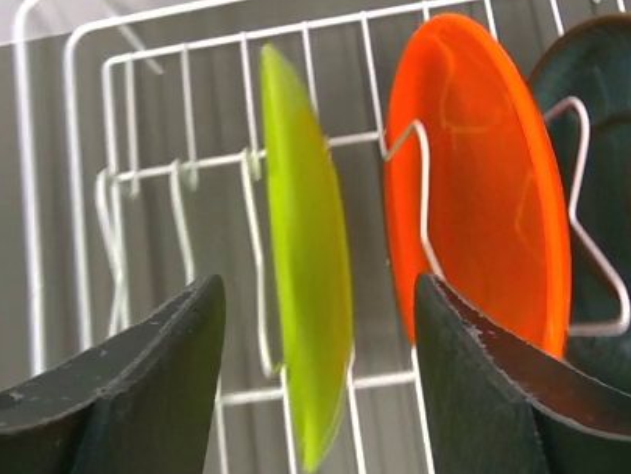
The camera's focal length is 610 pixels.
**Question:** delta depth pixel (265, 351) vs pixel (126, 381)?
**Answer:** 20.6 centimetres

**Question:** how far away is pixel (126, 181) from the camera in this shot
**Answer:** 31.0 centimetres

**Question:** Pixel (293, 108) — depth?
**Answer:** 18.3 centimetres

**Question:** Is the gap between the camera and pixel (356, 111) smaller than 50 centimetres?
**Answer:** Yes

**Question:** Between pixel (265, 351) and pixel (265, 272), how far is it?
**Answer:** 3.7 centimetres

